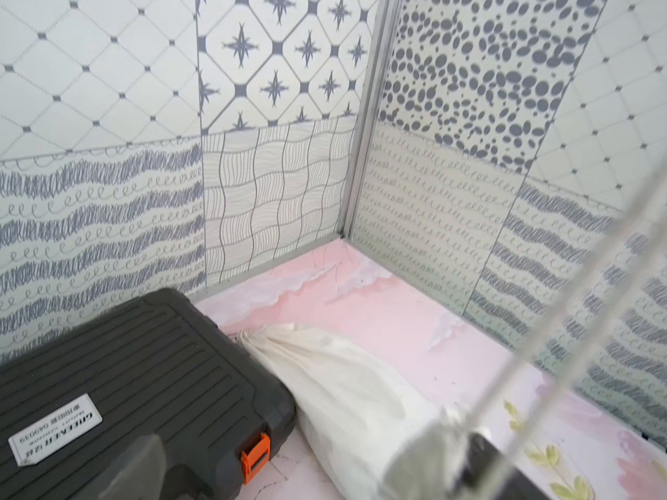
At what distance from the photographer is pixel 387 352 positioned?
0.590 metres

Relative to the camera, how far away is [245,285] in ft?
2.149

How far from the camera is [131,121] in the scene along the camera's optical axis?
42.9 cm

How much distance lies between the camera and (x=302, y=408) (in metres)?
0.404

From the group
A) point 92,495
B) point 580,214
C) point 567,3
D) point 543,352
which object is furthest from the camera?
point 543,352

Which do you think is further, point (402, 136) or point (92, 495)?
point (402, 136)

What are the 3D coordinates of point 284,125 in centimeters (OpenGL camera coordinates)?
(-9.1, 20.8, -62.3)

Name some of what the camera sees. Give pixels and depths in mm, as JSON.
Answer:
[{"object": "black ribbed tool case", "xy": [33, 411], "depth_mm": 330}]

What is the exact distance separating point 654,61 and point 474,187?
0.899ft

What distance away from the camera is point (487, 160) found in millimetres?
650

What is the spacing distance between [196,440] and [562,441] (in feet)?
1.641

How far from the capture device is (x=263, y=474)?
1.314 ft

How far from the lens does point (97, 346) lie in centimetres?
40.3

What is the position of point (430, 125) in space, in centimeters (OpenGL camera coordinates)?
(18.6, 22.8, -70.4)

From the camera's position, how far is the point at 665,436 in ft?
1.949

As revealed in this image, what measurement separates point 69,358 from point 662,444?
2.909ft

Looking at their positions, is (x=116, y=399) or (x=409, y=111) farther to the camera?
(x=409, y=111)

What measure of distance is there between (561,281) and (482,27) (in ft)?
1.375
